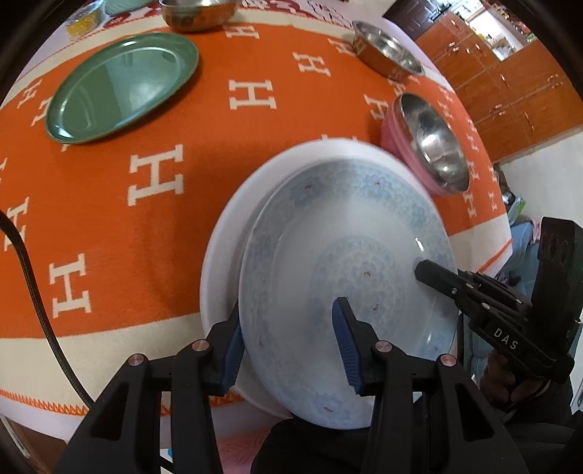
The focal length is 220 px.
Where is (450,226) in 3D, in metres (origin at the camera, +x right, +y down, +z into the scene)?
(0.224, -0.029, 0.253)

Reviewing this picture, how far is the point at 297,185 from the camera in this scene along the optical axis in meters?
0.130

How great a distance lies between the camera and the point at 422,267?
159mm

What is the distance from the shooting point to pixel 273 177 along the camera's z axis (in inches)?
5.55

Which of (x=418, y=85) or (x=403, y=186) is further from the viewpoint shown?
(x=418, y=85)

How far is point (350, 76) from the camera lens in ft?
0.781

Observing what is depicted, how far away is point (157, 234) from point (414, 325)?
205 millimetres

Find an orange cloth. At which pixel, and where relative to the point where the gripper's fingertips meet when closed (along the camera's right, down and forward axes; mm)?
(204,120), offset (-74, -144, 32)

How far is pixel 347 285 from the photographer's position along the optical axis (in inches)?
5.63

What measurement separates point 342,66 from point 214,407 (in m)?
0.419

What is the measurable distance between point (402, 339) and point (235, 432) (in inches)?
6.03

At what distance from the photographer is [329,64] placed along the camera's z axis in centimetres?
23.0

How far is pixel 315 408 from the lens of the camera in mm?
105

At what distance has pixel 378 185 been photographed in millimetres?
153

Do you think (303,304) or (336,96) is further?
(336,96)

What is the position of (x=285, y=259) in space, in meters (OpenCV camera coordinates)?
(-0.002, 0.007, 0.130)

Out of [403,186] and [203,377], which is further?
[403,186]

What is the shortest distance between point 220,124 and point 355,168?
11.9cm
